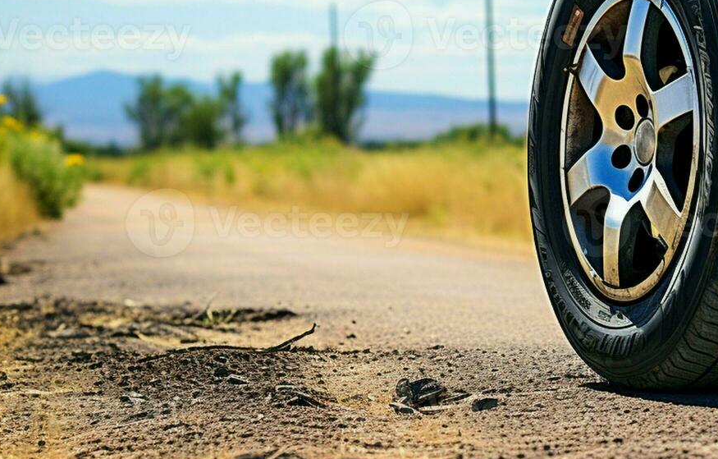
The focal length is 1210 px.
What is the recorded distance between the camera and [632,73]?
442 cm

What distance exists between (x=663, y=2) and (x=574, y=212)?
37.6 inches

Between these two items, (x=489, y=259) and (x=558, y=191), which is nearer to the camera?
(x=558, y=191)

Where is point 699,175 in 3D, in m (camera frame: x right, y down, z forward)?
(1.12, -0.18, 3.90)

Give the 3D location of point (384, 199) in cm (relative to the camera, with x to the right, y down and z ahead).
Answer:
(42, -50, 2000)

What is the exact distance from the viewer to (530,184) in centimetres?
507

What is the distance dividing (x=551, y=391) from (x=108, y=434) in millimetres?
1518

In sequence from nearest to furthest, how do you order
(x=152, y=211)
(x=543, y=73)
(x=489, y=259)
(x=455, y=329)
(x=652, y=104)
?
(x=652, y=104) < (x=543, y=73) < (x=455, y=329) < (x=489, y=259) < (x=152, y=211)

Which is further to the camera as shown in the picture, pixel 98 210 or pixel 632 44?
pixel 98 210

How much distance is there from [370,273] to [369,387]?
15.9ft

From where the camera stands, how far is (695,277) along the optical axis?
3.78 m

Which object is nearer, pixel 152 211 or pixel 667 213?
pixel 667 213

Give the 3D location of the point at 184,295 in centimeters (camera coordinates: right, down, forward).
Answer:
(-118, 45, 834)

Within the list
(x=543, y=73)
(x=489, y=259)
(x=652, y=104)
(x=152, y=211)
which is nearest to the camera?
(x=652, y=104)

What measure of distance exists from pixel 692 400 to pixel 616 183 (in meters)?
0.93

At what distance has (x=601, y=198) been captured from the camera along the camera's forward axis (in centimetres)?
465

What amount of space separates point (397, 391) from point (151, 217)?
1591cm

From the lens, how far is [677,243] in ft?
13.1

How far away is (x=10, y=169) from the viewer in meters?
16.5

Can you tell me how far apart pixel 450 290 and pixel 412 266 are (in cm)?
210

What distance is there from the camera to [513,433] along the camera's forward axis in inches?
144

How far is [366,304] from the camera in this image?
24.2 feet

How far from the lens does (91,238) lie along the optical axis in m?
14.7
